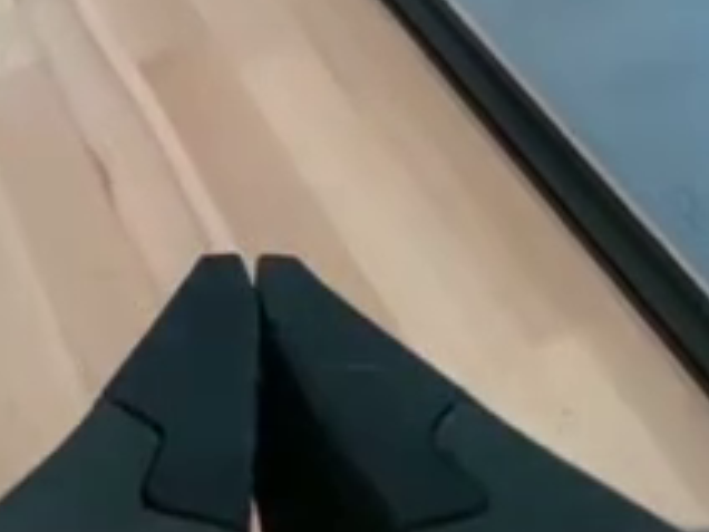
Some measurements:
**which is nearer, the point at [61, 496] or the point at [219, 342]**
The point at [61, 496].

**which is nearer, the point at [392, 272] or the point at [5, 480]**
The point at [5, 480].

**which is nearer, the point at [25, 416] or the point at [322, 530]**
The point at [322, 530].

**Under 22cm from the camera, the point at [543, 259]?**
No.

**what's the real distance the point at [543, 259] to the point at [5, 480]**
26.4cm.

